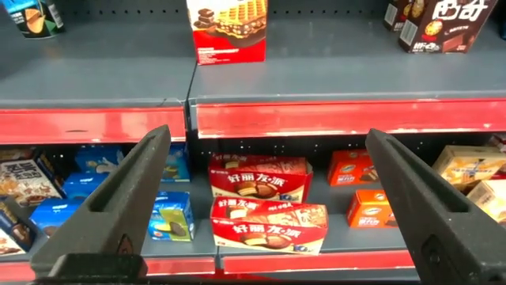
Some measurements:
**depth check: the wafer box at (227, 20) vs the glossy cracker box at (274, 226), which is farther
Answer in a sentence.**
Of the pair the wafer box at (227, 20) and the glossy cracker box at (274, 226), the one farther out is the glossy cracker box.

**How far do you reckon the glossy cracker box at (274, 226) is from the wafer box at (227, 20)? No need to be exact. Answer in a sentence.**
In the real scene, the glossy cracker box at (274, 226) and the wafer box at (227, 20) are separated by 0.38 metres, point to point.

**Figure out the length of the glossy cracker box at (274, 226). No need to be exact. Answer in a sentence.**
The longest visible dimension of the glossy cracker box at (274, 226) is 0.23 metres.

